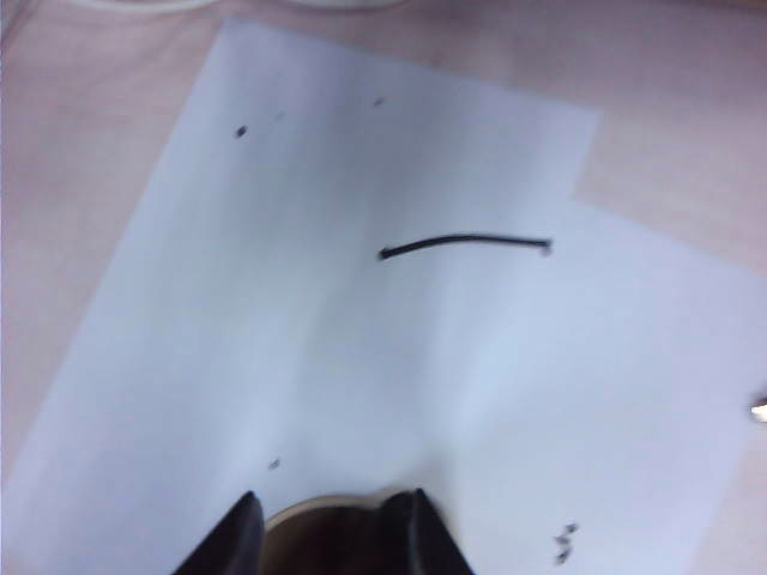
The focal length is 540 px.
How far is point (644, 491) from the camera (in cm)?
22.2
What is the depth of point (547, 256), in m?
0.25
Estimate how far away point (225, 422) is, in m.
0.26
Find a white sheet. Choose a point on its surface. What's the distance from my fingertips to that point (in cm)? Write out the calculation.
Where the fingertips would meet: at (339, 497), depth: about 9.6 cm
White sheet: at (360, 336), depth: about 25.7 cm
Forward = object depth - fingertip depth = 25.7 - 9.6 = 16.1 cm
Right of the fingertips: about -0.5 cm
Down from the fingertips: about -1.3 cm
Straight-line distance = sqrt(forward^2 + right^2 + down^2) = sqrt(16.1^2 + (-0.5)^2 + (-1.3)^2) = 16.2 cm
